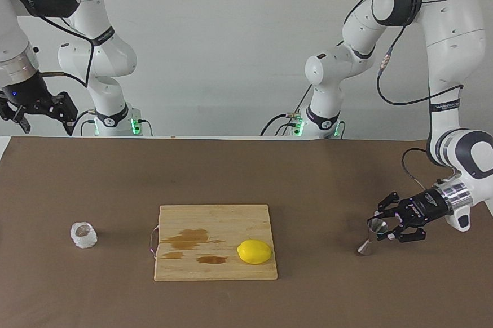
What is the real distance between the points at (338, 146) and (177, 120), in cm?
102.5
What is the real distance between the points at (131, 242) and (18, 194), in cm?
41.3
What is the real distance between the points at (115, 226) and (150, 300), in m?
0.26
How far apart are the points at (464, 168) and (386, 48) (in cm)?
110.3
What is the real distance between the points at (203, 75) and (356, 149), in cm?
89.2
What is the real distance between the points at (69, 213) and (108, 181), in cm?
16.1
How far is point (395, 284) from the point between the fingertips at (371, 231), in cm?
16.7
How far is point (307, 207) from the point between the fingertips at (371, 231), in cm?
22.1
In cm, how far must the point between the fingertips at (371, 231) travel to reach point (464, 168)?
24.9
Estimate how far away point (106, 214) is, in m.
1.05
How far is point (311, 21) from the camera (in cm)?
153.5
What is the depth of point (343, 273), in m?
0.95
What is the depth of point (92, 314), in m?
0.88
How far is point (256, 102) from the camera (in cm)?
190.0
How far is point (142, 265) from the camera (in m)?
0.96
